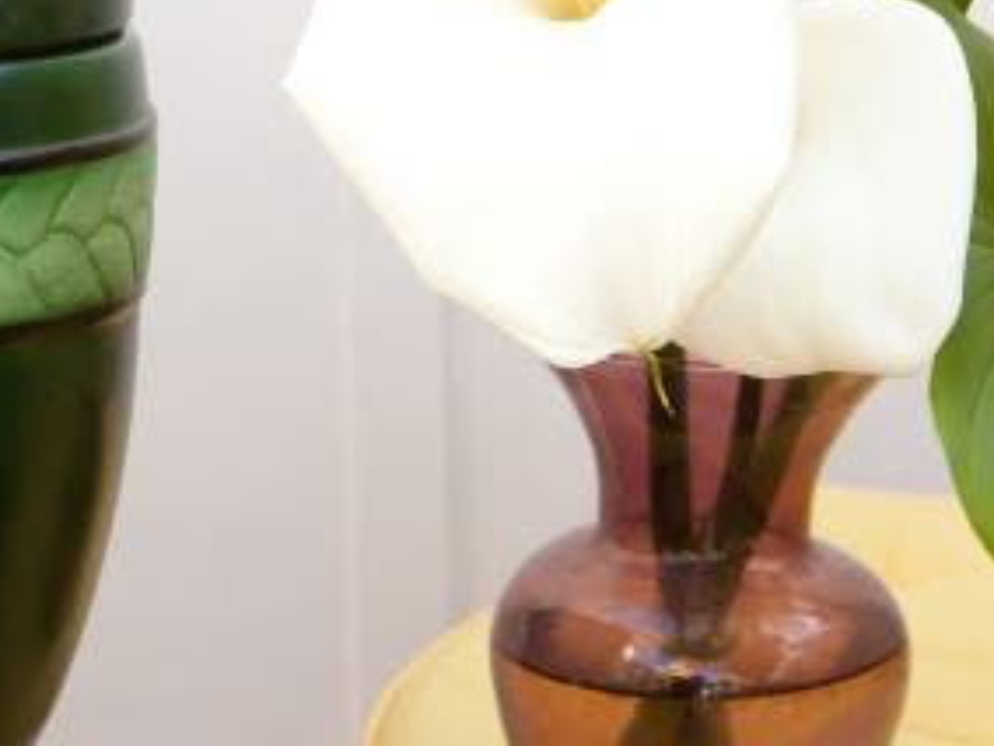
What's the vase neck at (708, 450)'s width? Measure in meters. 0.064 meters
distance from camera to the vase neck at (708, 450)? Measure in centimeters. 99.8 centimeters
